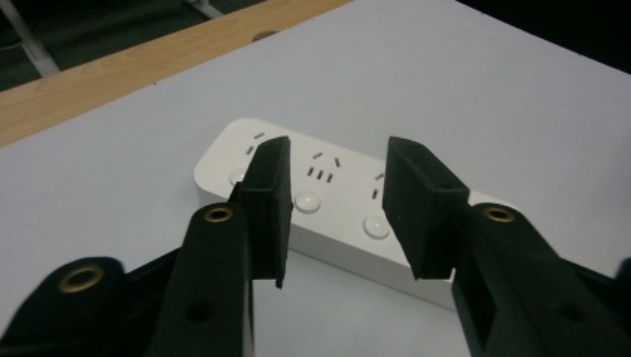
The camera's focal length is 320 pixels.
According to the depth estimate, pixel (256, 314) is 182 millimetres from the camera.
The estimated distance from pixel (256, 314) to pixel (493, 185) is 199 millimetres.
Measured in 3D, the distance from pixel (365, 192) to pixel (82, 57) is 1725 millimetres.
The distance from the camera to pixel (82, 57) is 1432 millimetres.
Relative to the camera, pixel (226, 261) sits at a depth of 62 millimetres.
